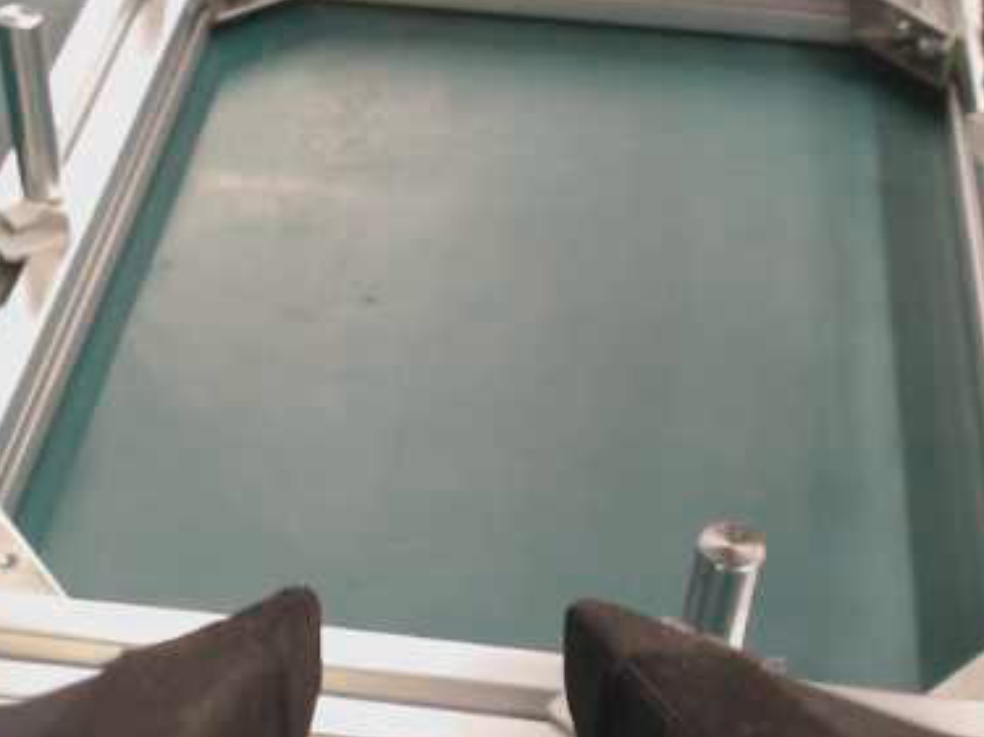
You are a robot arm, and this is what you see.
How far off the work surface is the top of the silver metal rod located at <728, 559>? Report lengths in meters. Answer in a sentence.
The top of the silver metal rod located at <728, 559> is 0.071 m above the work surface.
